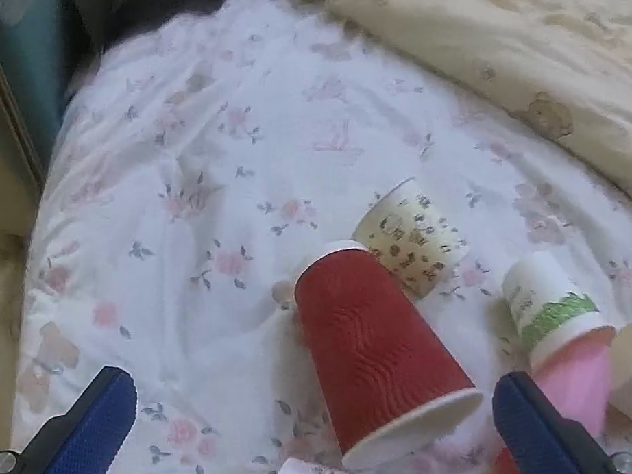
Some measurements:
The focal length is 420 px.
(1) What gripper opening do I need for the red ribbed cup seen at (396,392)? Round it.
Solution: 7 cm, roughly.
(2) Distance of the red ribbed cup seen at (396,392) from the lens? Round it.
Solution: The camera is 19 cm from the red ribbed cup seen at (396,392).
